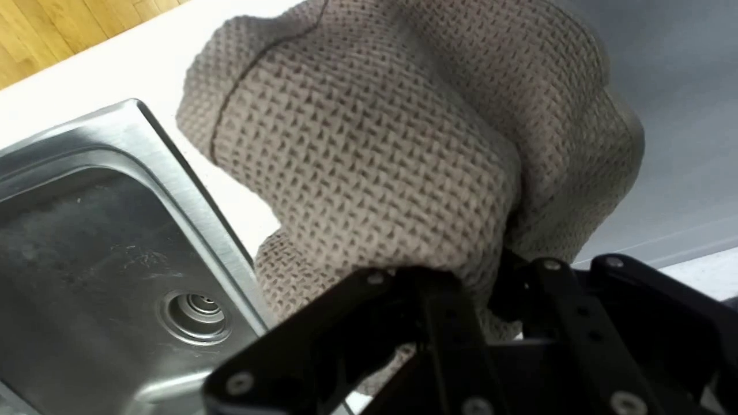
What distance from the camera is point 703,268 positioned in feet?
1.307

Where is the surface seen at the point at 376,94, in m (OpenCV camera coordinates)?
(0.001, -0.033, 0.128)

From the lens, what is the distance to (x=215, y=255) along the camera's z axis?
1.364 ft

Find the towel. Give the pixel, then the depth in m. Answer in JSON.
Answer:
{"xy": [369, 149], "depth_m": 0.125}

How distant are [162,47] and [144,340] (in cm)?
53.6

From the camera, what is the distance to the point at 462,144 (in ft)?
0.414

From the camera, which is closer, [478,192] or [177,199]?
[478,192]

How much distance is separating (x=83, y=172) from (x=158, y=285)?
282 millimetres

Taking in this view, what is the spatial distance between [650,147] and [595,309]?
0.994 ft

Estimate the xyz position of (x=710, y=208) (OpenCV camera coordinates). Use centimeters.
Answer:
(29.1, 0.5, 36.3)

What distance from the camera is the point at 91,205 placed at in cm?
54.4

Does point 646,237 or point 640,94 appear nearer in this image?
point 640,94

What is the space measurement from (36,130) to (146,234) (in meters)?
0.236

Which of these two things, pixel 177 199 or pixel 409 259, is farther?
pixel 177 199

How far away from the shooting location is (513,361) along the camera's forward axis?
0.294ft

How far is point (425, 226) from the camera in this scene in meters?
0.121

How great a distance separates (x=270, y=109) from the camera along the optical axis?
0.414ft

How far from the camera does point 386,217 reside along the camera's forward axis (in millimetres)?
122
